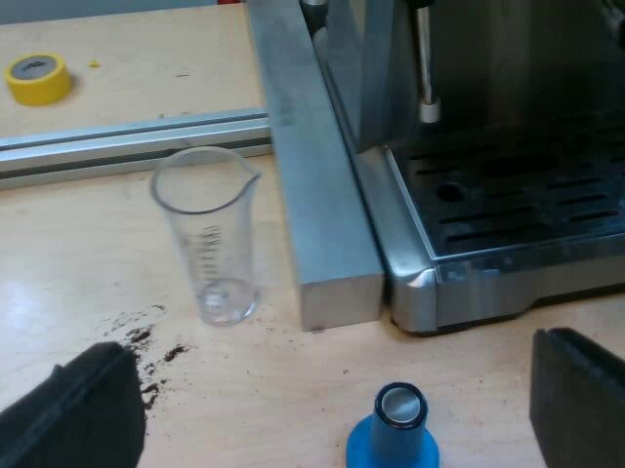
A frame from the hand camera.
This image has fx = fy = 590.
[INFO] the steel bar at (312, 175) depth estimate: 41.4 cm
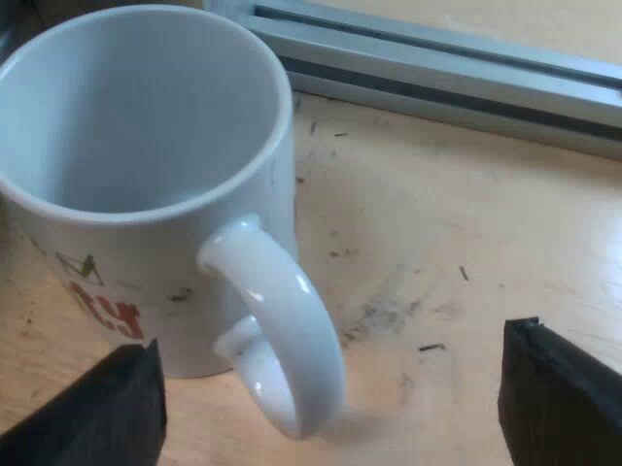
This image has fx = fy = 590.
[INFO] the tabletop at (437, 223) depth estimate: 25.5 cm
